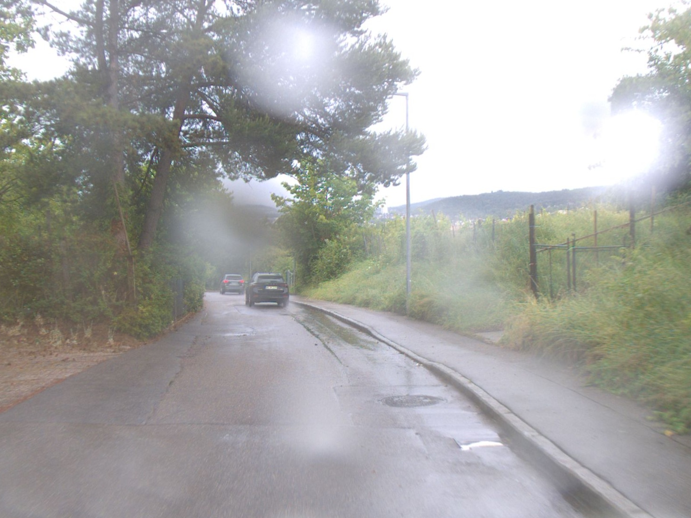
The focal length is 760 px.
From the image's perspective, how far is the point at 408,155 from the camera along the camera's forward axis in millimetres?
18224

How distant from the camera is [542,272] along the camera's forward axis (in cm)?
1802

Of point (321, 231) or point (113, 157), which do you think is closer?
point (113, 157)

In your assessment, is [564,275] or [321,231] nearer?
[564,275]

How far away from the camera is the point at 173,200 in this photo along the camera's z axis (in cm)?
1930

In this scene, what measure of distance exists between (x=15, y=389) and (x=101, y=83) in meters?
8.25

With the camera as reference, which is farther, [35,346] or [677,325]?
[35,346]

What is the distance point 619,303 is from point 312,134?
10.1 meters

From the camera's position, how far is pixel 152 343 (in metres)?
15.3

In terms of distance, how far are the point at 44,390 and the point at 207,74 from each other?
698 cm

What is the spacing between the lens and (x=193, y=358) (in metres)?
13.2

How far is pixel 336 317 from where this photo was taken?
83.2 feet

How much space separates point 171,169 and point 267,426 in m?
12.2

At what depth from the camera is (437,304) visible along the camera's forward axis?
1901 cm

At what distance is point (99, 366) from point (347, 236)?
106 ft

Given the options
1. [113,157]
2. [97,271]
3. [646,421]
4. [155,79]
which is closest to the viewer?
[646,421]

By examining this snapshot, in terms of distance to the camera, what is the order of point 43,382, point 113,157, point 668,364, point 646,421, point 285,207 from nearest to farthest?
point 646,421
point 668,364
point 43,382
point 113,157
point 285,207

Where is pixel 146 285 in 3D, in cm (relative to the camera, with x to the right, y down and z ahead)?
(-420, 53, 1591)

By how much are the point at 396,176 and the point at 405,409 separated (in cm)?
1028

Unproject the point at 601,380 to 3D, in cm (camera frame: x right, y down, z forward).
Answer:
(283, 128, 844)

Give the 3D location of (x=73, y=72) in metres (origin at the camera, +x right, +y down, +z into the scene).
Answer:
(-5.86, -3.83, 16.20)

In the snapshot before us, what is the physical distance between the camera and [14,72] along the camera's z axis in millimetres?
19177

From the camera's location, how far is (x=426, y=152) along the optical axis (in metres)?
18.4
